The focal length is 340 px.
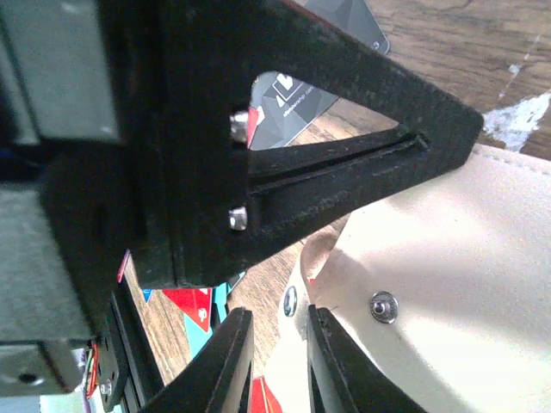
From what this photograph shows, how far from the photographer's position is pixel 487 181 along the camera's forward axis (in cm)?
8.5

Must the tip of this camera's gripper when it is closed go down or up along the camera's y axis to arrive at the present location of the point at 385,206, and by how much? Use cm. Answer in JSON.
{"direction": "up", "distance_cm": 3.4}

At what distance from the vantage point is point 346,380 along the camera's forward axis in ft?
0.187

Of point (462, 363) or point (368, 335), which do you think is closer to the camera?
point (462, 363)

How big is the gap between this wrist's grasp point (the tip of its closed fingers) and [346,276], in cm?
3.4

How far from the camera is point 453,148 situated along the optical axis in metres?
0.085

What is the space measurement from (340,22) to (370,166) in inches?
3.42

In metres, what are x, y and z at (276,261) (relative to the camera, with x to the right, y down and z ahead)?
(0.001, 0.027, 0.165)

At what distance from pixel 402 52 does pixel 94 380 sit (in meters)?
0.412

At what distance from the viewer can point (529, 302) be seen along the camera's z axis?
0.245ft

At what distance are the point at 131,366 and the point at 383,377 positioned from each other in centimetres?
31.2

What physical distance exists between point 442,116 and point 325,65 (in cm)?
3.5

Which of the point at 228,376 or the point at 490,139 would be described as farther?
the point at 490,139

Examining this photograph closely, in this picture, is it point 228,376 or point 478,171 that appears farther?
point 478,171

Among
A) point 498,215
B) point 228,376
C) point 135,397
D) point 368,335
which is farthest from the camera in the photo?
point 135,397

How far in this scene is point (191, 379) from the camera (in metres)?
0.057

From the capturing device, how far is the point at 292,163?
3.67 inches

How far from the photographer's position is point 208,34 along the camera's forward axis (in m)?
0.048

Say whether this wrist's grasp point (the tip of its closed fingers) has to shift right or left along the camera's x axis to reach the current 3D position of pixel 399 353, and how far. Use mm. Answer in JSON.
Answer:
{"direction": "right", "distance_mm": 34}

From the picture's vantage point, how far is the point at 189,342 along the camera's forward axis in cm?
22.7

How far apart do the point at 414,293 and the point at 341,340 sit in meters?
0.037

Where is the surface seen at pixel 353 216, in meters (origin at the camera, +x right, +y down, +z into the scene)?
(0.028, 0.003, 0.117)

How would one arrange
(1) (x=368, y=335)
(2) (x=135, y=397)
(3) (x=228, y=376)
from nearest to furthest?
(3) (x=228, y=376) → (1) (x=368, y=335) → (2) (x=135, y=397)

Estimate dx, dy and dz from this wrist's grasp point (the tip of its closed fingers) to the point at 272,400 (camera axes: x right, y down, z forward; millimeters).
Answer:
(-2, 59, 65)

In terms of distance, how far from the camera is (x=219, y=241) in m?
0.072

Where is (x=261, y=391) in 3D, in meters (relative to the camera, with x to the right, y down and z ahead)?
(-0.006, 0.092, 0.167)

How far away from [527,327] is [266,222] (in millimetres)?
63
